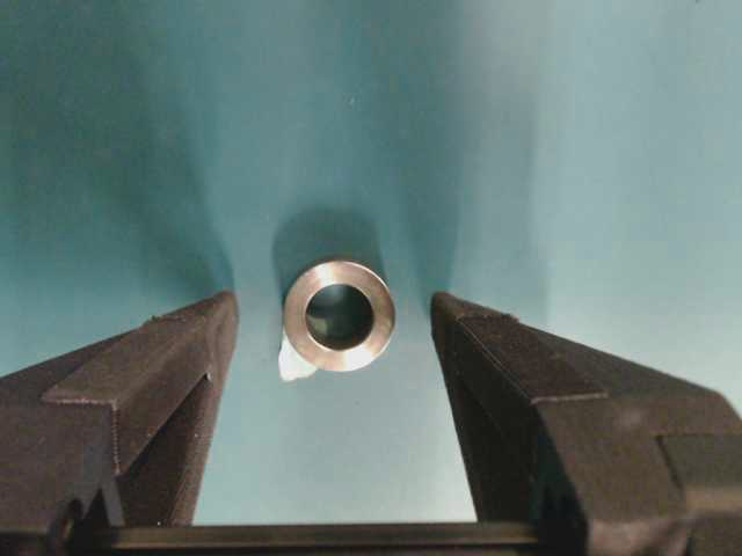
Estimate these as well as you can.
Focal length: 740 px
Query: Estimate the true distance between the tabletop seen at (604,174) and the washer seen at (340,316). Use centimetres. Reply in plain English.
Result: Between the tabletop seen at (604,174) and the washer seen at (340,316), the distance is 6.5 cm.
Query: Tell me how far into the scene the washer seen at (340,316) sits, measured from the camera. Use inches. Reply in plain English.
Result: Along the camera's viewing axis, the washer seen at (340,316) is 6.4 in out.
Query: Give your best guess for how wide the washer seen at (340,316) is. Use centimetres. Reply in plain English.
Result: The true width of the washer seen at (340,316) is 2.3 cm.
